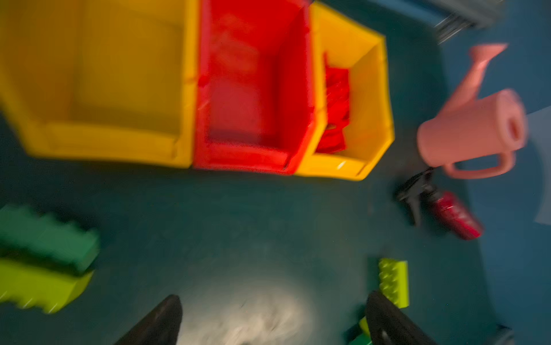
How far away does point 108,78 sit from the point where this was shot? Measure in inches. 8.0 in
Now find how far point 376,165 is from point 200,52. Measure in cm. 31.9 cm
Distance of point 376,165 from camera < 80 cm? yes
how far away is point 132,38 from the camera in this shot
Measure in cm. 21.4 cm
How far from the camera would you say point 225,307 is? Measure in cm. 22.4 cm
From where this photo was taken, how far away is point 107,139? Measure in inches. 6.3 in
